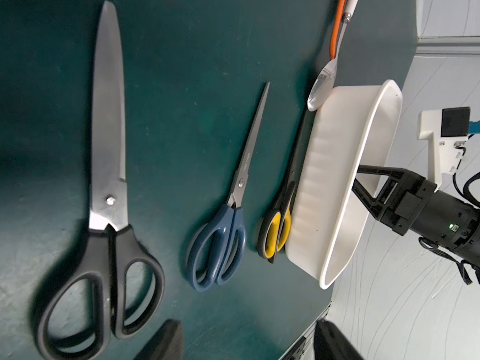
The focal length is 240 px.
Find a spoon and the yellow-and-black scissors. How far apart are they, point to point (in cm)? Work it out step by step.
Spoon: pixel (322, 86), depth ~ 24.7 cm
Yellow-and-black scissors: pixel (275, 228), depth ~ 26.5 cm
Difference in the image plane ~ 14.7 cm
Depth difference = 26.5 - 24.7 = 1.8 cm
Distance = sqrt(difference in the image plane**2 + depth difference**2) = sqrt(14.7**2 + 1.8**2) = 14.8 cm
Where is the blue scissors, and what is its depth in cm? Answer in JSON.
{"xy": [223, 232], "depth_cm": 19.3}
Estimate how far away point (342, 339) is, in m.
0.082
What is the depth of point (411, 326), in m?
0.631
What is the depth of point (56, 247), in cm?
11.3
